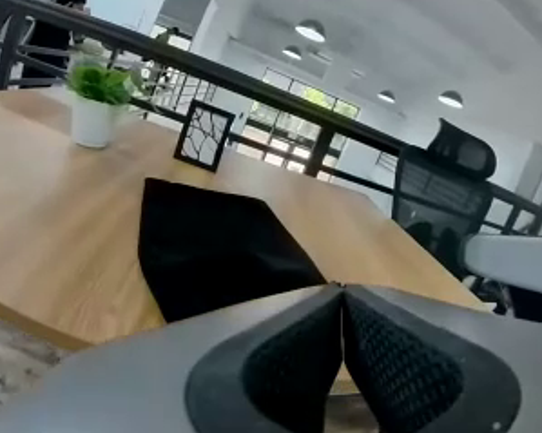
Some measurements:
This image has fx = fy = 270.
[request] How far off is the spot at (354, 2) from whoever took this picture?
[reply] about 3.691 m
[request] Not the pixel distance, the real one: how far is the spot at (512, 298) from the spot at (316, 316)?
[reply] about 0.144 m
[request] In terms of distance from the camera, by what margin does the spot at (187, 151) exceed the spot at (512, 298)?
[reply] about 0.526 m
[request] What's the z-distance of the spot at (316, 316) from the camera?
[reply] about 0.098 m
